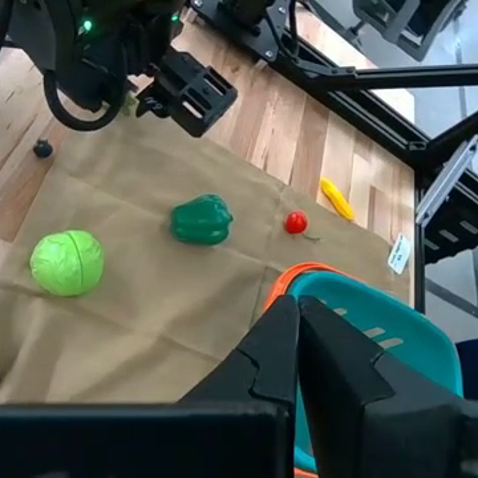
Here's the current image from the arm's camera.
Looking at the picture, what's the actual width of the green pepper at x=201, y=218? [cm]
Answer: I'd put it at 5.5 cm.
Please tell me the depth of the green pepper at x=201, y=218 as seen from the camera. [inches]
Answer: 15.5 in or so.
